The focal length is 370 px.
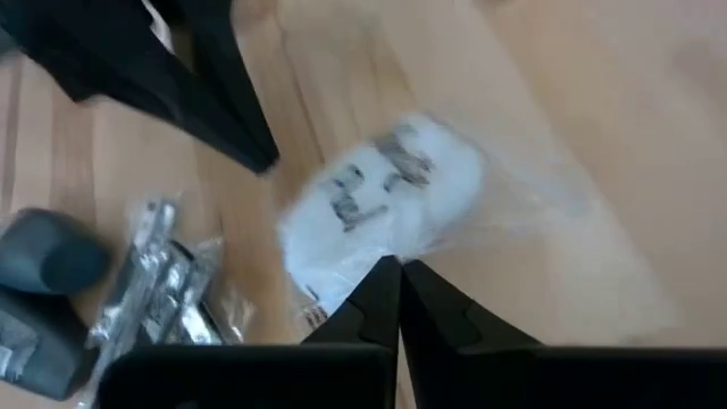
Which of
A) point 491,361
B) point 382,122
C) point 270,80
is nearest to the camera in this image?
point 491,361

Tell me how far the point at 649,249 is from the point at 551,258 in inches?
1.19

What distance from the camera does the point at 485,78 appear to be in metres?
0.164

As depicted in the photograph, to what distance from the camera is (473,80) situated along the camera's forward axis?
166mm

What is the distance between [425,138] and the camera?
0.489ft

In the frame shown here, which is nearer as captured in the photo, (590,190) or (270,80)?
(590,190)

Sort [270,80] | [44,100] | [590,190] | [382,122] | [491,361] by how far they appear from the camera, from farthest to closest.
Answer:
[44,100] > [270,80] > [382,122] > [590,190] > [491,361]

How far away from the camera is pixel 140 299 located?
0.188m

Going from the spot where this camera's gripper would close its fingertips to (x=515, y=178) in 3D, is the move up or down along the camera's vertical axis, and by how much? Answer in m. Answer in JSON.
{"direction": "up", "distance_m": 0.030}

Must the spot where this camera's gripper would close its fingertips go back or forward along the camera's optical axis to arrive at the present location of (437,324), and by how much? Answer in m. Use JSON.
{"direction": "back", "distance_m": 0.043}

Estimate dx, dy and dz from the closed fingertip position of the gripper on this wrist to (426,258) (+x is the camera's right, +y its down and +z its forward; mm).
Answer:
(16, 3, 43)

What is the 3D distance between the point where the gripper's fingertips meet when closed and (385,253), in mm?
22

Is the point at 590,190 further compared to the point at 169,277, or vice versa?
the point at 169,277

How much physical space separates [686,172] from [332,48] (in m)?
0.168

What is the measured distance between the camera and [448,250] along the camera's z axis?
15.0 cm

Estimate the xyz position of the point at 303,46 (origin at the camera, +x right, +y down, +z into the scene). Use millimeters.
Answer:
(-34, -93, 212)

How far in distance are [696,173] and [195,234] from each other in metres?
0.223

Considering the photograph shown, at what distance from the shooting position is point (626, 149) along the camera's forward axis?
13.5cm

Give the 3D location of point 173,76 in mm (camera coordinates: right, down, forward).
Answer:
(-63, -43, 123)

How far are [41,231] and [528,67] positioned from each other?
0.835 ft

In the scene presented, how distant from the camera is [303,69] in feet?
0.680

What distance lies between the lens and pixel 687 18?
0.139m

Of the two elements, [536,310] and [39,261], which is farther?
[39,261]

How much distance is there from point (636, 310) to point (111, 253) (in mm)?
266

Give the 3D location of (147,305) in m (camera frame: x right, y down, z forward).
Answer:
(-0.107, 0.049, 0.183)

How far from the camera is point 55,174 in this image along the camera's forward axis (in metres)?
0.275

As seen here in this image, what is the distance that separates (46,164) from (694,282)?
0.392 m
